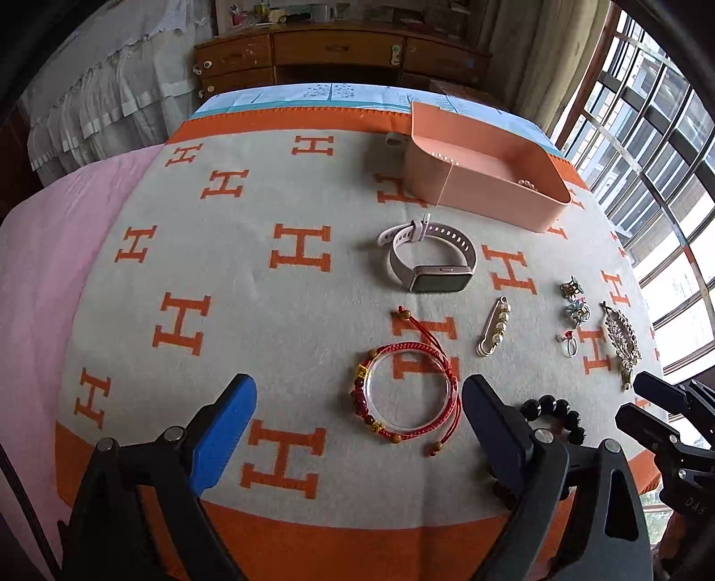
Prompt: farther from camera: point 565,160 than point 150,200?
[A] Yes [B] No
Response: [A]

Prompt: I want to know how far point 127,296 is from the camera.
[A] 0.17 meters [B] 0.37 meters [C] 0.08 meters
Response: [A]

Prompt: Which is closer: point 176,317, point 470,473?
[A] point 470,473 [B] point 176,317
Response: [A]

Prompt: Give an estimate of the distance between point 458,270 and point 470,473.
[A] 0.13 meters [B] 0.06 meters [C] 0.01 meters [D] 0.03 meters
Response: [A]

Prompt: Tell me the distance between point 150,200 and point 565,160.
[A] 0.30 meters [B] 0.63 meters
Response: [B]

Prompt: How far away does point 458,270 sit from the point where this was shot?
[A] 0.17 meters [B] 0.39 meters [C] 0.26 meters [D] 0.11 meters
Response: [A]

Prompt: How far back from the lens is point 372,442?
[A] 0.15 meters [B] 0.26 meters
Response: [A]

